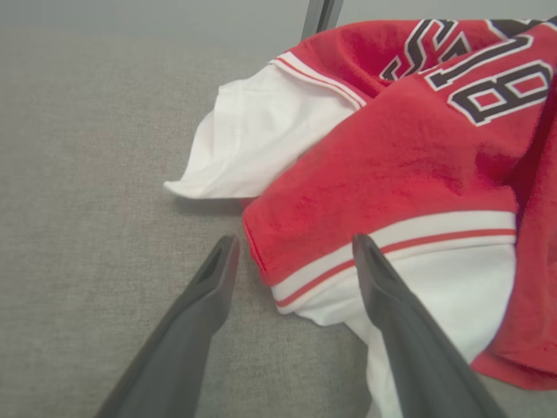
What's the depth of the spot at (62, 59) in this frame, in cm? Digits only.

24.4

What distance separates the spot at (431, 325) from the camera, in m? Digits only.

0.064

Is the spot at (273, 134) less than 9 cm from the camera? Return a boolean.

false

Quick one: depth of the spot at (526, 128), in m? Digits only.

0.139

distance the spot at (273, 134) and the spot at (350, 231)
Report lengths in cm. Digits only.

8.1

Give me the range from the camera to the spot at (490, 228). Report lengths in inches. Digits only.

5.2

